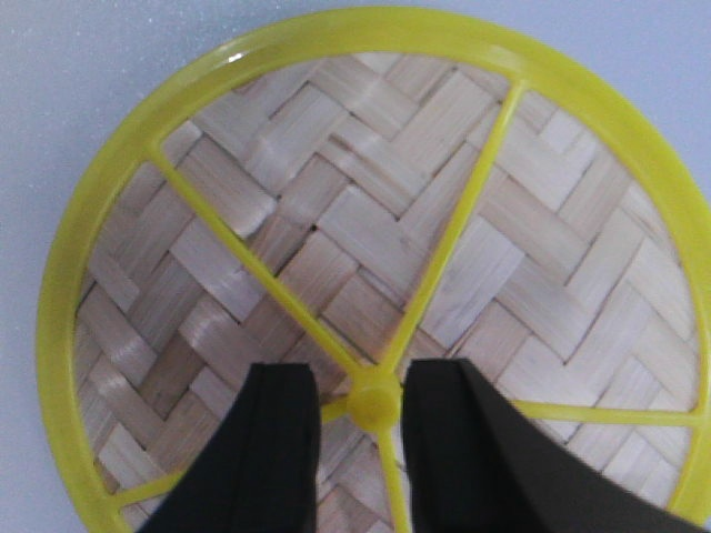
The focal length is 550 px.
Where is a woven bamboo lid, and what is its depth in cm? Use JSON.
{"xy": [334, 161], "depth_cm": 15.7}
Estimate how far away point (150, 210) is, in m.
0.17
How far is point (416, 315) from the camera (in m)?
0.15
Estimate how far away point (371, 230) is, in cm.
15.3
